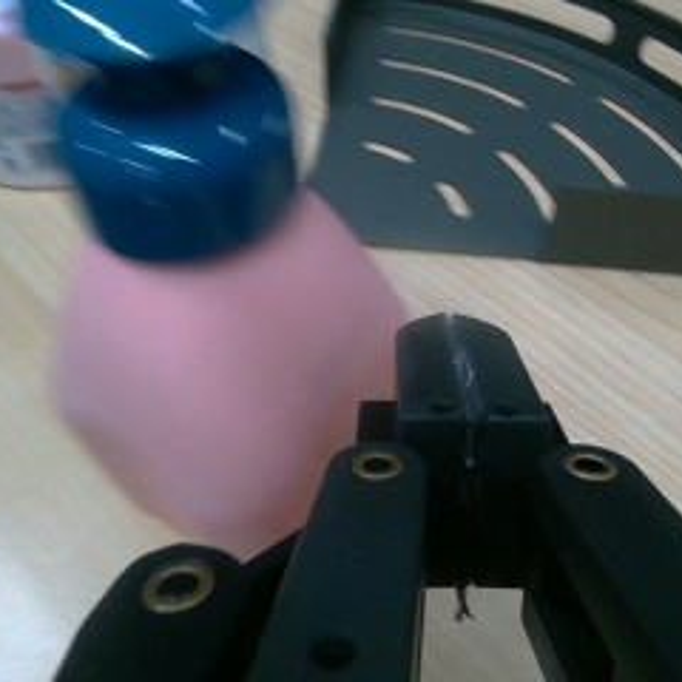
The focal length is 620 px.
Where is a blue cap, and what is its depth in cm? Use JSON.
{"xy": [174, 120], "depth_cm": 10.2}
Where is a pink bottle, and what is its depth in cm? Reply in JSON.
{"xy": [234, 314], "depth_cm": 12.4}
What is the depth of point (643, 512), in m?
0.065
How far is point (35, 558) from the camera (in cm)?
17.7
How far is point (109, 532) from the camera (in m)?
0.181
